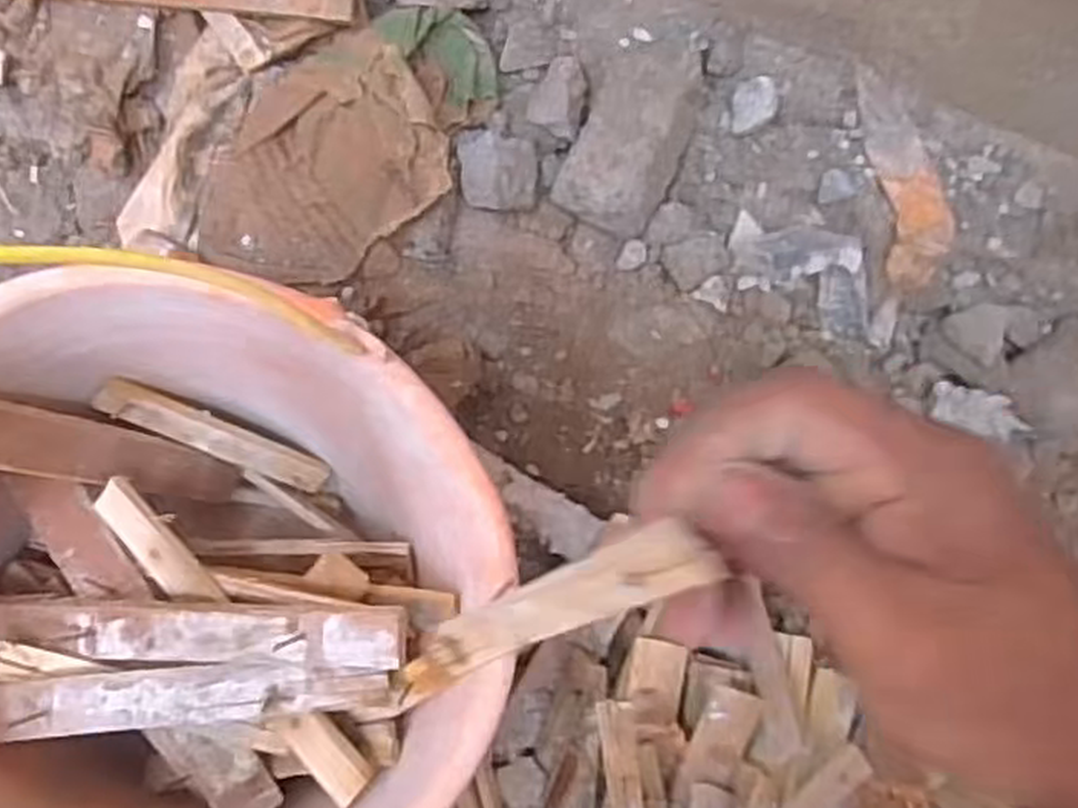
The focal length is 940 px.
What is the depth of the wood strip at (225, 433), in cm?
57.3
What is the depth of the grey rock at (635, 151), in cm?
62.8
